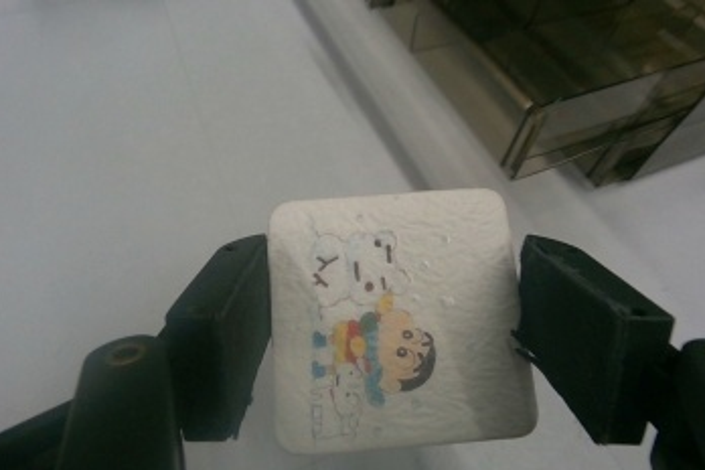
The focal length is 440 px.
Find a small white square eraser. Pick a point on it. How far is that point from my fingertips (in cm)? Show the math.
Where the fingertips would meet: pixel (390, 268), depth ≈ 11.2 cm
Small white square eraser: pixel (402, 371), depth ≈ 8.6 cm
Forward = object depth - fingertip depth = 8.6 - 11.2 = -2.6 cm
Right of the fingertips ≈ 0.0 cm
Down from the fingertips ≈ 1.9 cm
Total distance = √(forward² + right² + down²) = √((-2.6)² + 0.0² + 1.9²) = 3.2 cm
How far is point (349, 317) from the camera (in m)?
0.088
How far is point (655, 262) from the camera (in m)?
0.184
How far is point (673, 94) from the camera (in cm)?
15.9
